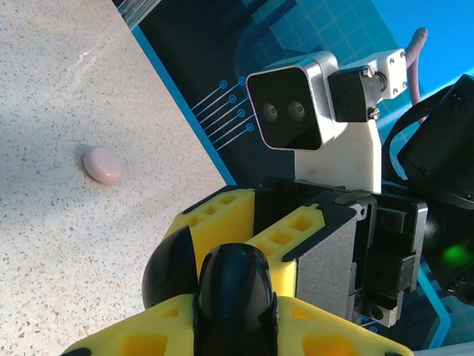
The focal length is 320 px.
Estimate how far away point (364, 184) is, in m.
0.162
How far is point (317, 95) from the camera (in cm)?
14.4
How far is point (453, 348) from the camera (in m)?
0.374
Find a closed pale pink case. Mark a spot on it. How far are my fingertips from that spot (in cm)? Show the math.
Where the fingertips would meet: pixel (236, 315), depth ≈ 9.3 cm
Closed pale pink case: pixel (104, 164), depth ≈ 38.4 cm
Forward = object depth - fingertip depth = 38.4 - 9.3 = 29.1 cm
Right of the fingertips ≈ -15.5 cm
Down from the fingertips ≈ -7.4 cm
Distance = √(forward² + right² + down²) = √(29.1² + (-15.5)² + (-7.4)²) = 33.8 cm
